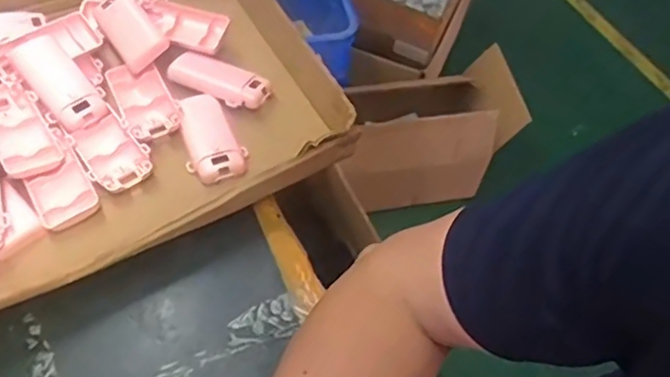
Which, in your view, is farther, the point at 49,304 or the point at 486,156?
the point at 486,156

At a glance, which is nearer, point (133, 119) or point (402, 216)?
point (133, 119)

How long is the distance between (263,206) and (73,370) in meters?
0.188

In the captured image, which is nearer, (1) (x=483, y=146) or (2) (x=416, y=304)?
(2) (x=416, y=304)

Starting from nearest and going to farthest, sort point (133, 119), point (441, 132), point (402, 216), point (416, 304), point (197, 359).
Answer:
1. point (416, 304)
2. point (197, 359)
3. point (133, 119)
4. point (441, 132)
5. point (402, 216)

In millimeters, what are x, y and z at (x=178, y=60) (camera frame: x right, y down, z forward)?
(-146, -119, 576)

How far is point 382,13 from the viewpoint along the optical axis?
4.330 feet

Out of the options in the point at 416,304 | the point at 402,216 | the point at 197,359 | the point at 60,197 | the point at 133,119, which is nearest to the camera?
the point at 416,304

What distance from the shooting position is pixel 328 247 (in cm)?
107.3

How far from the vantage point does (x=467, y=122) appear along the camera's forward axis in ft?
3.985

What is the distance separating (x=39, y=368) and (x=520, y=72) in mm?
1789

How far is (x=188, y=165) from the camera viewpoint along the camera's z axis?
0.526 meters

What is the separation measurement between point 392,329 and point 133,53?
0.360m

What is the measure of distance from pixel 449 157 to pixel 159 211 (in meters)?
0.889

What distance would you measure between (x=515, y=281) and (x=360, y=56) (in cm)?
115.4

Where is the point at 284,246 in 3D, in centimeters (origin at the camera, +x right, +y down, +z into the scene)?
(-4.1, 4.7, 49.8)

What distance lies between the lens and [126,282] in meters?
0.478

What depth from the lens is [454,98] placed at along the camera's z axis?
130.9 centimetres

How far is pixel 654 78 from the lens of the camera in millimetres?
1679

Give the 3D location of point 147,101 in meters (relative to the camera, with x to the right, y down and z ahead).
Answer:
(-0.172, -0.080, 0.568)

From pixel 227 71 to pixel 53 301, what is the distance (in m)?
0.250

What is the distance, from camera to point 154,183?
0.515 metres

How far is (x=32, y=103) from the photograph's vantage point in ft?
1.726
